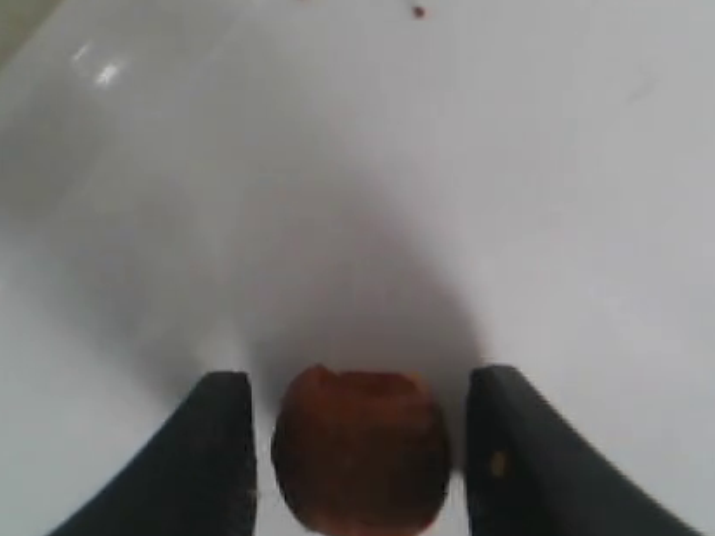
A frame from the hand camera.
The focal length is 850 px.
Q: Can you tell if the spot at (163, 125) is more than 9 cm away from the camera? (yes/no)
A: Yes
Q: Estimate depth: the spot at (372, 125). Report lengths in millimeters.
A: 126 mm
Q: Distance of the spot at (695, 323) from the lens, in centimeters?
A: 12 cm
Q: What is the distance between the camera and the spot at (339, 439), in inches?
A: 4 in
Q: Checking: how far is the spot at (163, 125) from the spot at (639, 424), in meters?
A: 0.08 m
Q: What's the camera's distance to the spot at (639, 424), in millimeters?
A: 126 mm
